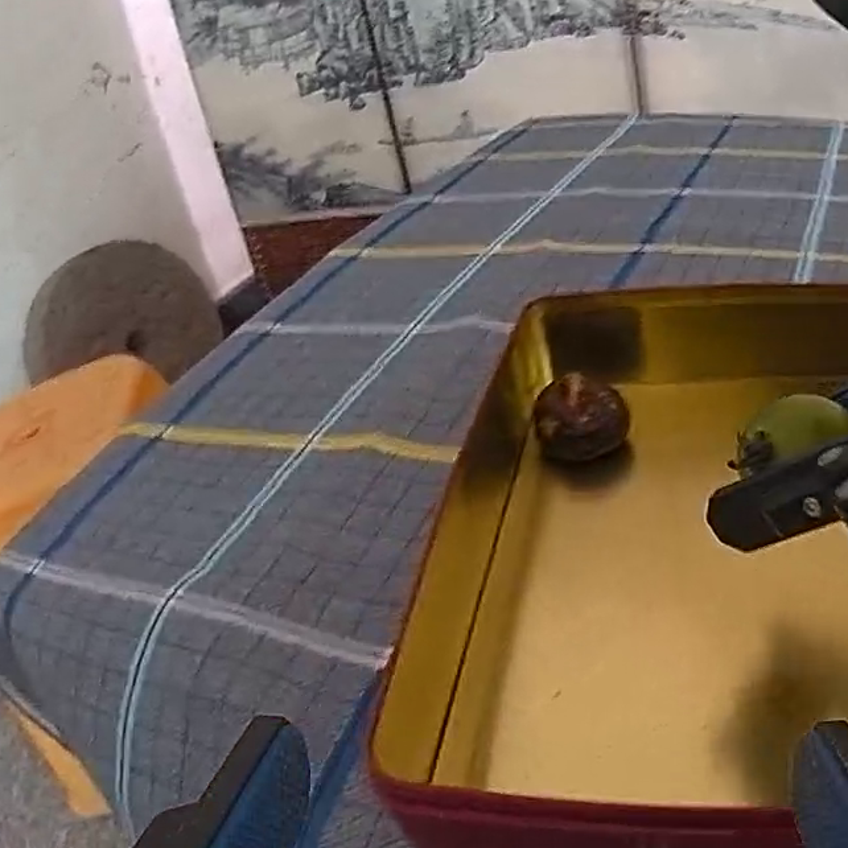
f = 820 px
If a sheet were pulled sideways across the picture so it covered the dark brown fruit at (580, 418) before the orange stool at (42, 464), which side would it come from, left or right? right
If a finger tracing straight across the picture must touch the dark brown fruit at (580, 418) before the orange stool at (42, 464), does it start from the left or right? right
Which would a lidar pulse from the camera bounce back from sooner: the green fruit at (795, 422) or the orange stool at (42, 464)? the green fruit
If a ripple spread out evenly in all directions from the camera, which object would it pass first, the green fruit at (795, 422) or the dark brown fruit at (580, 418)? the green fruit
